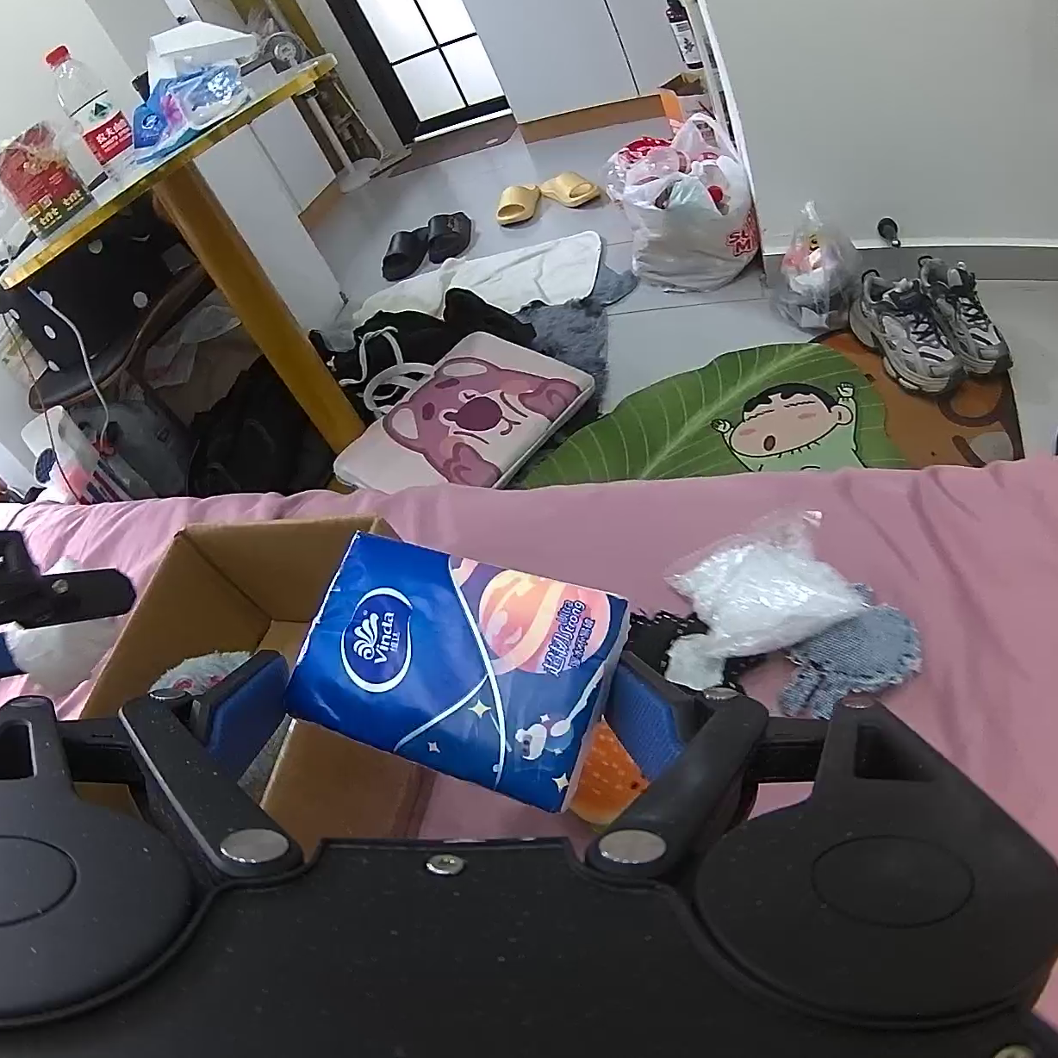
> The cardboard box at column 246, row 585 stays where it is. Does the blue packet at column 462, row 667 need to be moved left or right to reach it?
left
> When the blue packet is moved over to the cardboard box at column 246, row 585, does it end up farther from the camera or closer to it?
farther
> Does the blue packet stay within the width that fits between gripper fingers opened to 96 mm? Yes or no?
Yes.
